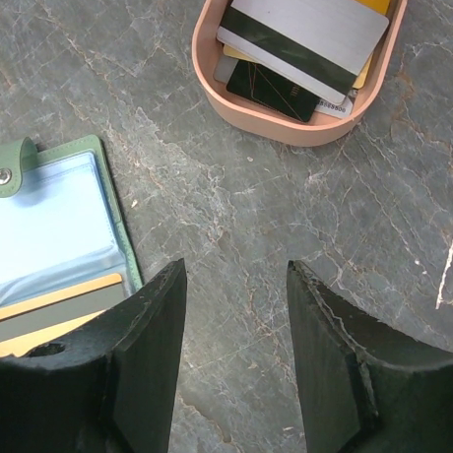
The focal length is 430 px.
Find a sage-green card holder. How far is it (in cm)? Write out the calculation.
Location: (40, 238)
Endpoints: (12, 143), (55, 290)
Apparent size = sqrt((55 - 12)^2 + (290 - 143)^2) = 153 px
Physical size ≈ 8.9 cm
Distance from the camera = focal length * physical size / apparent size = 430 * 8.9 / 153 = 25.0 cm
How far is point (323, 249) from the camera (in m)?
0.249
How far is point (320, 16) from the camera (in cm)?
24.3
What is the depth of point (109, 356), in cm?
6.8
